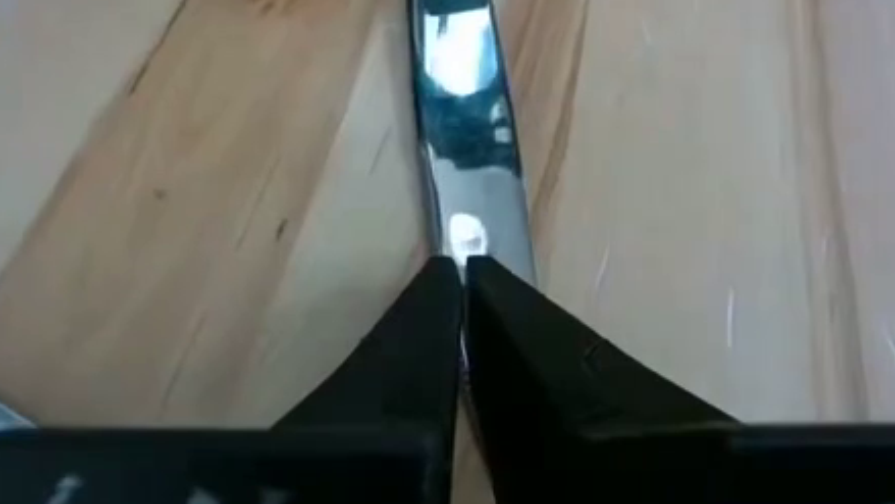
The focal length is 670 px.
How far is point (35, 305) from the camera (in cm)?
9.0
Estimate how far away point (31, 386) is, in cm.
8.6
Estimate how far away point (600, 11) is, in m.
0.122
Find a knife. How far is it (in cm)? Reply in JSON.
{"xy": [469, 156], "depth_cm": 10.4}
